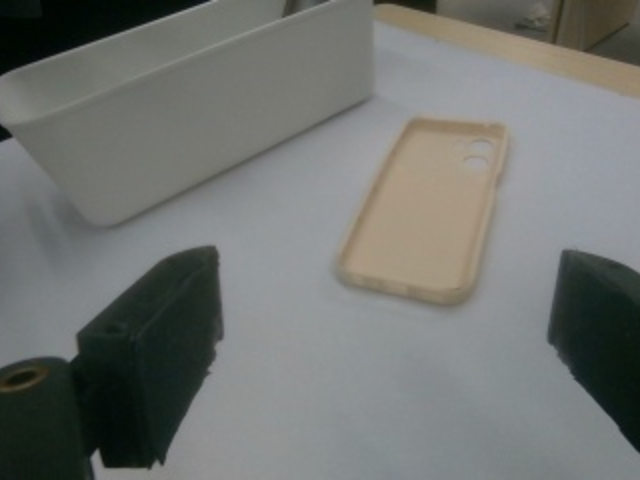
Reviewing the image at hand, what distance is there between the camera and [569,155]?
0.298 metres

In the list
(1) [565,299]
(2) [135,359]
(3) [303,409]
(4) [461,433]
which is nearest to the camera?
(2) [135,359]

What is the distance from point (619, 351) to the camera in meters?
0.073

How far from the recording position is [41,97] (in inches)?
13.00

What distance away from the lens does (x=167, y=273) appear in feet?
0.280

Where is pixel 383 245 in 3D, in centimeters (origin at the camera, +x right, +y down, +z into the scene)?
(4.0, 0.3, 27.0)

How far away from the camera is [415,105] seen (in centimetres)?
37.7

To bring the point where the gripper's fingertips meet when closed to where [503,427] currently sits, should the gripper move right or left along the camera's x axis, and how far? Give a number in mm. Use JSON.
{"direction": "right", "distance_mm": 65}

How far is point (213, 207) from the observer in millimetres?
326

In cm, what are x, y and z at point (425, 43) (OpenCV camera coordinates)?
(11.3, -21.2, 45.9)

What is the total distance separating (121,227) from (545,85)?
0.367 m

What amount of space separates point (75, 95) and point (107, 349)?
34.5cm

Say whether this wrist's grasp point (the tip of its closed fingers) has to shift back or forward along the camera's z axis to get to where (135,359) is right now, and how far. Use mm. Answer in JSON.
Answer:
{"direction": "back", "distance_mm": 46}

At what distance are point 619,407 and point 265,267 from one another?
0.724 feet

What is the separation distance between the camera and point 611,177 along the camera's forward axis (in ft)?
0.908

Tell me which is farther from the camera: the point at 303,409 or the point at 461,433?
the point at 303,409

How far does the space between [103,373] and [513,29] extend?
7.750 ft

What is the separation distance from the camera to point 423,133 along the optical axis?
0.346m

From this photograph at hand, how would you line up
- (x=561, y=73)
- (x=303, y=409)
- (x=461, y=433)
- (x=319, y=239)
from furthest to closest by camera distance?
(x=561, y=73), (x=319, y=239), (x=303, y=409), (x=461, y=433)

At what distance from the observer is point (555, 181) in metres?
0.283

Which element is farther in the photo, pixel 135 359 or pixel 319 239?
pixel 319 239

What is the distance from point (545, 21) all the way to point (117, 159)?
2.276 metres

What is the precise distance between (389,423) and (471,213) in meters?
0.145

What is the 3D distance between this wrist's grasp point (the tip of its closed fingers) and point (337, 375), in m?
0.122

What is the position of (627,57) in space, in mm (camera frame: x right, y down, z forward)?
(1230, -734, 1658)

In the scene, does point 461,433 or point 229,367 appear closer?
point 461,433

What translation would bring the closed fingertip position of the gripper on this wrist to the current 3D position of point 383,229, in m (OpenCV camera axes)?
(0.026, -0.014, 0.168)
